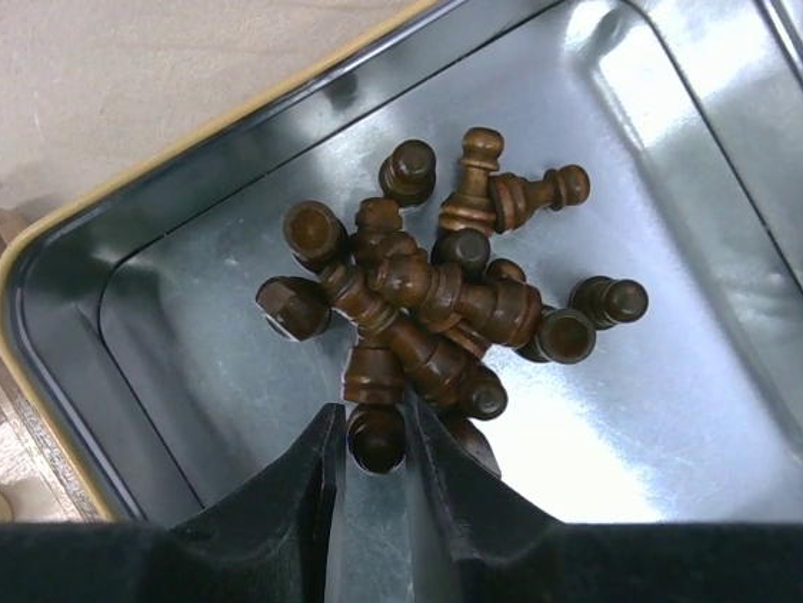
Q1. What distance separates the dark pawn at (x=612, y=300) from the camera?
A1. It's 15.3 centimetres away.

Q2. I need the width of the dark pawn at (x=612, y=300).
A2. Around 1.3 centimetres across.

